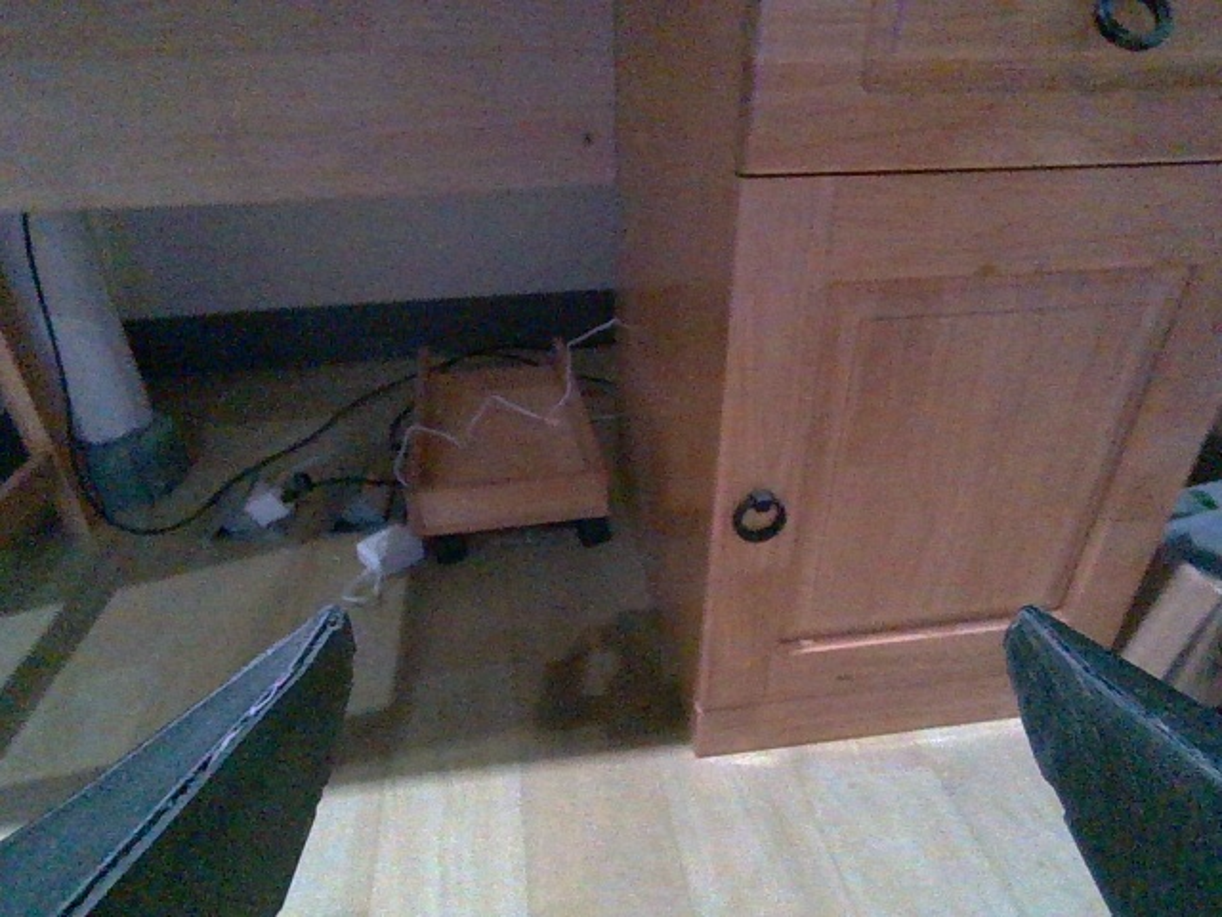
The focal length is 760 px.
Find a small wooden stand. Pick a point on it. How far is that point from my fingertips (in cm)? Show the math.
Where the fingertips would meet: at (671, 638), depth ~ 10.0 cm
Small wooden stand: at (537, 488), depth ~ 93.3 cm
Ahead = object depth - fingertip depth = 93.3 - 10.0 = 83.3 cm
Right of the fingertips ~ -9.9 cm
Down from the fingertips ~ 0.3 cm
Distance = sqrt(ahead**2 + right**2 + down**2) = sqrt(83.3**2 + (-9.9)**2 + 0.3**2) = 83.9 cm
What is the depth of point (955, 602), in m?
0.61
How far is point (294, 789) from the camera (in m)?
0.09
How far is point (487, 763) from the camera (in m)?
0.73
